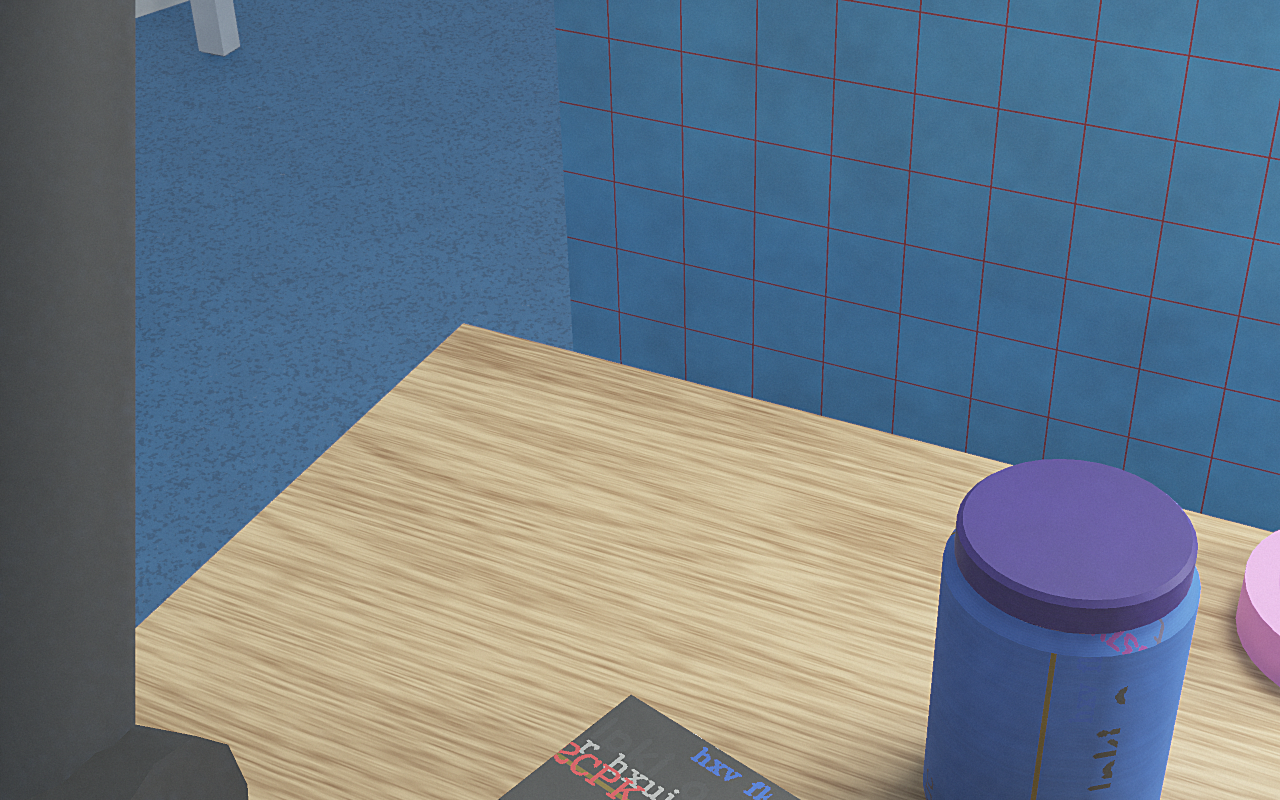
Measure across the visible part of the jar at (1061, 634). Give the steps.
Actual span ~ 8.5 cm
Endpoints: (937, 623), (1189, 646)
Apparent span = sqrt((1189 - 937)**2 + (646 - 623)**2) = 253 px
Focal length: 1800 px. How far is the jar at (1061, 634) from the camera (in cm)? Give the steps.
Distance from the camera = focal length * actual span / apparent span = 1800 * 8.5 / 253 = 60.5 cm
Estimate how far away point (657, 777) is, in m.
0.612
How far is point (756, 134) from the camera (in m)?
1.005
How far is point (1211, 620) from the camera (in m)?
0.776
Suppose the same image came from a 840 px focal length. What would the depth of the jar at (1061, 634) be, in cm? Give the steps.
Distance from the camera = focal length * actual span / apparent span = 840 * 8.5 / 253 = 28.2 cm
